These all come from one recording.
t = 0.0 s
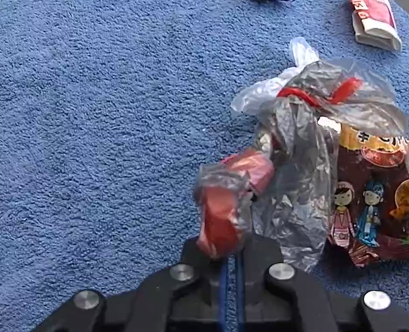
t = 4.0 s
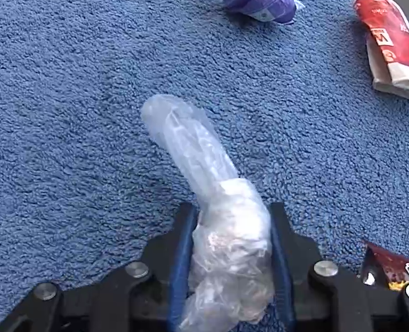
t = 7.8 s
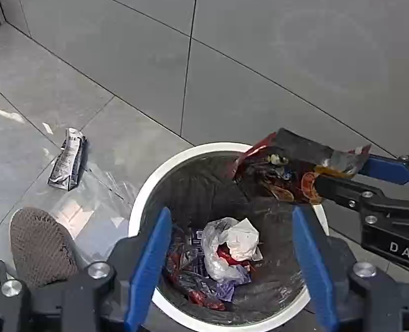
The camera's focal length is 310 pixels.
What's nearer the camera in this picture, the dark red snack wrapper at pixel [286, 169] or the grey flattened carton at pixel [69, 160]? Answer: The dark red snack wrapper is closer to the camera.
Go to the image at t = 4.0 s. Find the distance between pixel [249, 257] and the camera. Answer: Pixel [249, 257] sits about 96mm away.
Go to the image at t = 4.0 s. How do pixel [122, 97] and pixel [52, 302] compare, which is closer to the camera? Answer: Pixel [52, 302] is the nearer one.
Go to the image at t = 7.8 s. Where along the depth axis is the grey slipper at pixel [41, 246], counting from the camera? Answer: 493mm, roughly.
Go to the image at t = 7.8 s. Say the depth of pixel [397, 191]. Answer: Pixel [397, 191] sits about 437mm away.
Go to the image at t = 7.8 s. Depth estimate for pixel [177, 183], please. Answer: That's 416mm.
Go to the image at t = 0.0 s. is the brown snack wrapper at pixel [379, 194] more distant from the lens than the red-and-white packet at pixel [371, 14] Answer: Nope.
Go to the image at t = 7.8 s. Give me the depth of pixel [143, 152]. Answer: Somewhere near 691mm.
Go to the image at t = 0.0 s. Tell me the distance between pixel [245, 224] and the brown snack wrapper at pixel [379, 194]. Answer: roughly 108mm
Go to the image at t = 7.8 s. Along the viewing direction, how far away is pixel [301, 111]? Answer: Approximately 432mm.
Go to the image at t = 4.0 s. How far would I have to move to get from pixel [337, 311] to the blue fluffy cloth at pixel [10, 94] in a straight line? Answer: It comes to 183mm.
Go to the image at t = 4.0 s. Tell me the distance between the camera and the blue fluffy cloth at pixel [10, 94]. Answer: The blue fluffy cloth at pixel [10, 94] sits about 149mm away.
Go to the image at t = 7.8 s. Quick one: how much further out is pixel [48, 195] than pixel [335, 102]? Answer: Roughly 234mm.
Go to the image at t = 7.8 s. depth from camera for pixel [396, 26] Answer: Roughly 248mm from the viewpoint.
